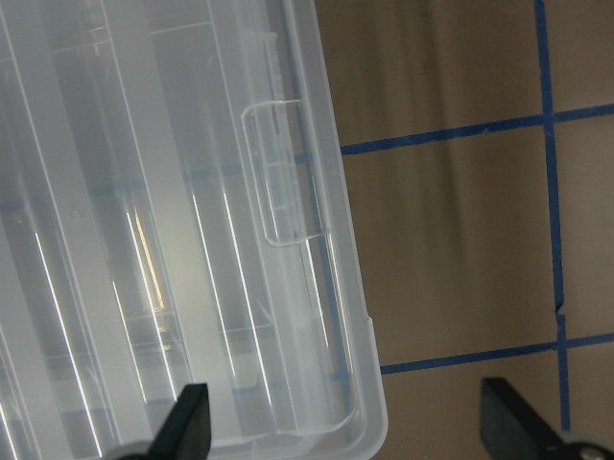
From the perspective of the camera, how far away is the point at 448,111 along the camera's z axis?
1.426ft

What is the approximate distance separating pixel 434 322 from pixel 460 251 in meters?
0.081

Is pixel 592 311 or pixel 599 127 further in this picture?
pixel 592 311

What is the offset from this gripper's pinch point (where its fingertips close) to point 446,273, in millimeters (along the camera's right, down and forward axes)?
(129, -11, 303)

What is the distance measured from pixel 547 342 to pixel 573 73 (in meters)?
0.277

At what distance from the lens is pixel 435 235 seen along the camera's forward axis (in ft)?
1.496

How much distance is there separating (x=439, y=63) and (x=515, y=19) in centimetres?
8.1

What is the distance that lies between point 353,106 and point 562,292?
0.292m

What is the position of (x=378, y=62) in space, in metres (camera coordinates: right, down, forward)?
(0.063, -0.159, 0.427)

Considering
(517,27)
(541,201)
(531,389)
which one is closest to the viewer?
(517,27)

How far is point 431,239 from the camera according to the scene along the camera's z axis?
457 mm

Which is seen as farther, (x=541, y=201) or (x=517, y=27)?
(x=541, y=201)

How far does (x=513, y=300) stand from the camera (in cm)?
46.7

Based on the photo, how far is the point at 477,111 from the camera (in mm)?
434

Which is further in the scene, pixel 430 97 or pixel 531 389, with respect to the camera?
pixel 531 389

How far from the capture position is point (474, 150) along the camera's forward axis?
44.1 cm

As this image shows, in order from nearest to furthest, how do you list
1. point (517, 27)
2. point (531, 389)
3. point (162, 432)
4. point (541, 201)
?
point (162, 432) → point (517, 27) → point (541, 201) → point (531, 389)

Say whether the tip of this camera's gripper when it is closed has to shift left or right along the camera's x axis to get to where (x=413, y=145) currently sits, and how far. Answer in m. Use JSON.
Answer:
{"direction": "right", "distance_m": 0.090}

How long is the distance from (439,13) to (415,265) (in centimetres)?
24.7

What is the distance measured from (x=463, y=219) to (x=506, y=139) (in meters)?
0.089

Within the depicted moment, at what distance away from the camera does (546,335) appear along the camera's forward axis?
474mm

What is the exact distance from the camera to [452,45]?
0.424 m

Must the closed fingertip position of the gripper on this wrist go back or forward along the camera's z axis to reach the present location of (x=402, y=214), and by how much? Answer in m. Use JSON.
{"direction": "forward", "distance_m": 0.293}

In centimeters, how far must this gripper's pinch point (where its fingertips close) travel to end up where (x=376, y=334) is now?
32.4

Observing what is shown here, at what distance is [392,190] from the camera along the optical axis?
449mm

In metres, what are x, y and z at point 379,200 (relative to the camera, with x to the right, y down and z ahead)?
(0.068, -0.027, 0.450)

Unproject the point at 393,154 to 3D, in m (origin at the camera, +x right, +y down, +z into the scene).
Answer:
(0.081, -0.072, 0.442)
